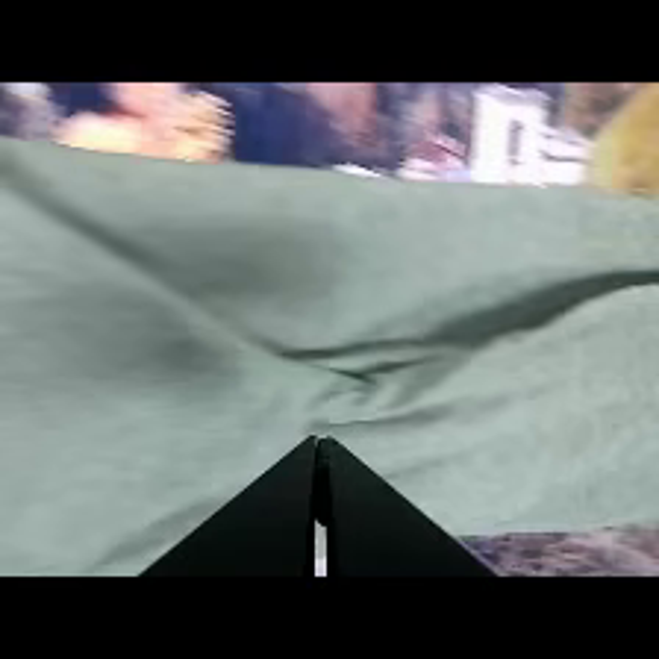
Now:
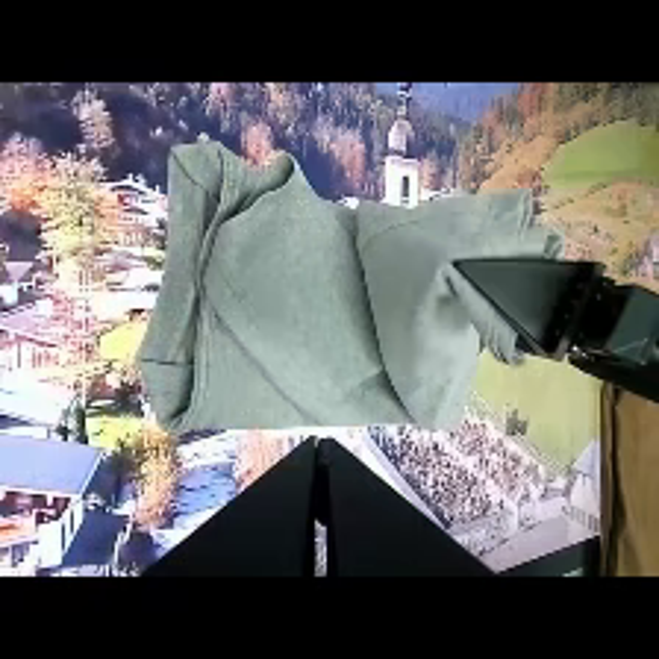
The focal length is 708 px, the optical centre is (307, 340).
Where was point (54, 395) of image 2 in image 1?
out of view
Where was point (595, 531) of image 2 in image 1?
out of view
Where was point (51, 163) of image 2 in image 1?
out of view
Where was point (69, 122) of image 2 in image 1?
out of view
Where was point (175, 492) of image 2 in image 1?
out of view
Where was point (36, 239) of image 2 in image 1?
out of view
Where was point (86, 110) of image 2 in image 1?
out of view
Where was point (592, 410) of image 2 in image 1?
out of view
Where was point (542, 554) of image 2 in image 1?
out of view
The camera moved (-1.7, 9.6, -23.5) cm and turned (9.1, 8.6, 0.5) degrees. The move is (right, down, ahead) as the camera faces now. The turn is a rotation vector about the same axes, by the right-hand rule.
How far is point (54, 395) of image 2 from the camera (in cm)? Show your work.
Same point in image 1: out of view, so can't triangulate
Depth by eye ≈ 45.0 cm
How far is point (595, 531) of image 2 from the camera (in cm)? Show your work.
Same point in image 1: out of view, so can't triangulate
Depth by eye ≈ 88.5 cm
